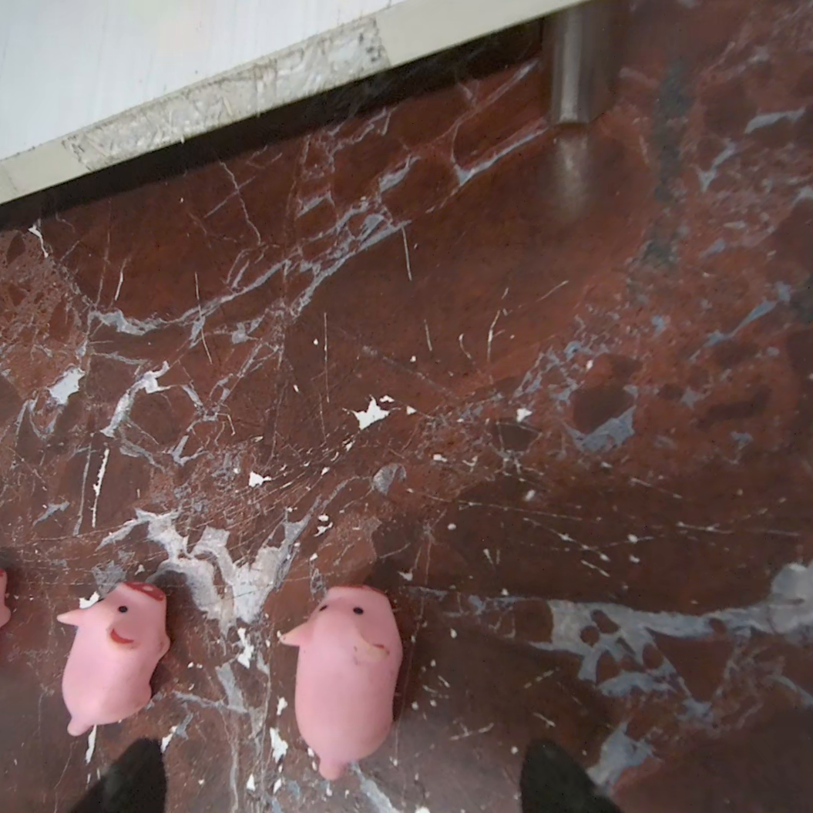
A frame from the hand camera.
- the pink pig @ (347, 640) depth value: 149mm.
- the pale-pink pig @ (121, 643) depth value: 177mm.
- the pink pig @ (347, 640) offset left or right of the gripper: 5mm right.
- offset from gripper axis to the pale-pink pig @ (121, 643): 71mm left and 43mm down.
